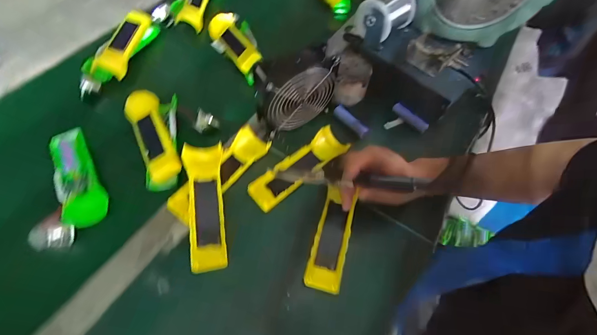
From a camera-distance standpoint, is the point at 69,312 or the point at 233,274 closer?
the point at 69,312

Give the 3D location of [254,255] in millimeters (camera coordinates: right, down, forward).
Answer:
(-79, 157, 490)

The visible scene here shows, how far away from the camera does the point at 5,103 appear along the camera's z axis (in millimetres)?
456

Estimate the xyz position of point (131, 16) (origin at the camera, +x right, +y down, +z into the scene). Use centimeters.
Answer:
(-32.7, -29.7, 53.8)

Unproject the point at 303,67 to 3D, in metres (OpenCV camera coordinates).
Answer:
(0.007, -0.144, 0.394)

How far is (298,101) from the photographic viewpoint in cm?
40.4

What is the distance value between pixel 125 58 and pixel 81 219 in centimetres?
30.6

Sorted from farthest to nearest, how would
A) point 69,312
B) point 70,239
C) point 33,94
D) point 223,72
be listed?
point 223,72
point 33,94
point 70,239
point 69,312

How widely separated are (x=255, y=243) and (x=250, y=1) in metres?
0.75

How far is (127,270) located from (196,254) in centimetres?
9.1

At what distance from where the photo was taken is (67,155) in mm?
398

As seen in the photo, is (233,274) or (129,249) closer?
(129,249)

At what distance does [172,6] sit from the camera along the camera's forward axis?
2.005 ft

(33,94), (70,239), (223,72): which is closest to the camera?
(70,239)

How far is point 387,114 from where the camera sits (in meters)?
0.50

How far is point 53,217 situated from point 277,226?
0.32m

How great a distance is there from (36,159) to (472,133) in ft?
2.44

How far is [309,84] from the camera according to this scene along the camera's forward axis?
39.0cm

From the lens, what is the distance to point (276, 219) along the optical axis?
1.660ft

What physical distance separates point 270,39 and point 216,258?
0.89 meters

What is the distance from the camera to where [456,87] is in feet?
1.48

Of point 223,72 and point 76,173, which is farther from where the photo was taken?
point 223,72

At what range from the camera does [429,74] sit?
441mm
